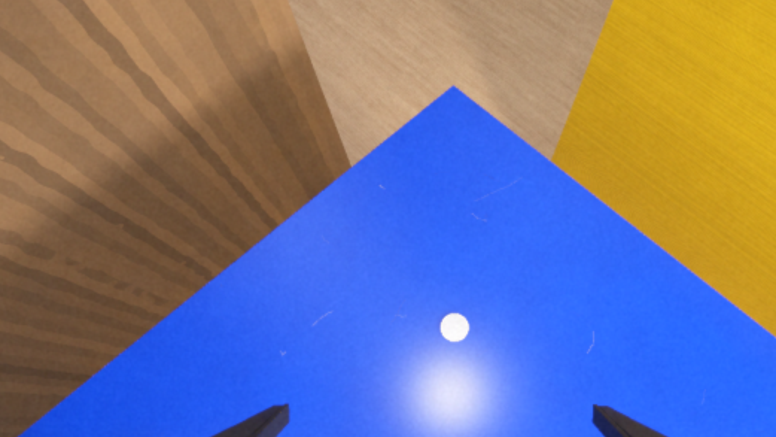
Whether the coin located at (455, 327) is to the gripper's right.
yep
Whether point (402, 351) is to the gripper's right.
nope
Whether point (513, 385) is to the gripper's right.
yep
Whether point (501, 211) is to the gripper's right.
yep
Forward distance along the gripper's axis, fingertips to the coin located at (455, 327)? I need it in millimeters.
roughly 185 mm
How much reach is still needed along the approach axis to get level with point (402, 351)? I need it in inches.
roughly 7.1 in
